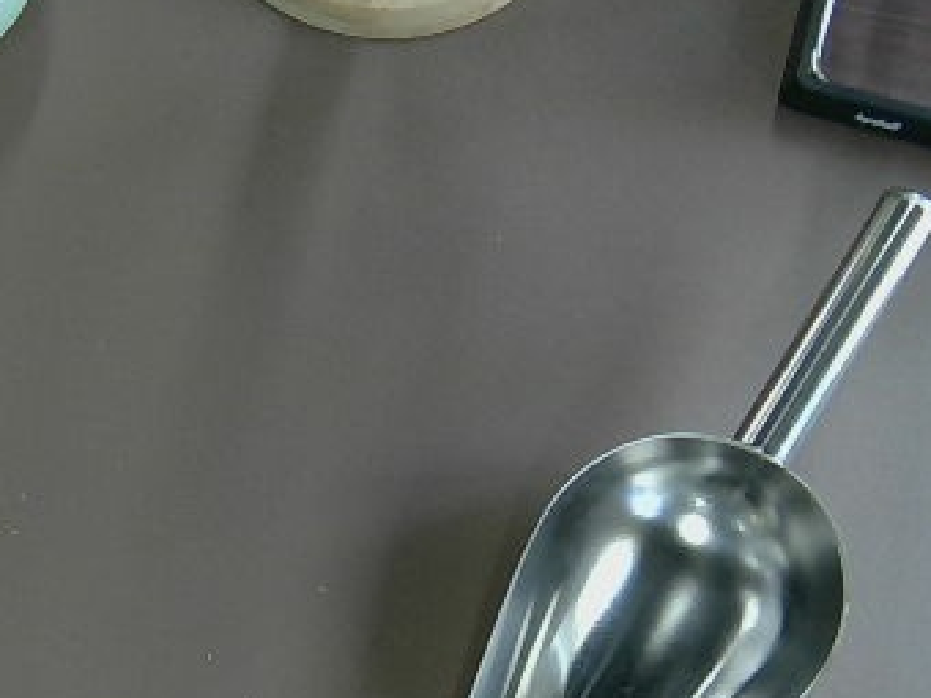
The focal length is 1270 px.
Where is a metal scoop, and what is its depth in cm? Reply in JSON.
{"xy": [669, 622], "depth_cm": 40.2}
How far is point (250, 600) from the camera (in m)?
0.42
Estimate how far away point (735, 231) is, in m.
0.44
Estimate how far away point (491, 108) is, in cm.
44.9
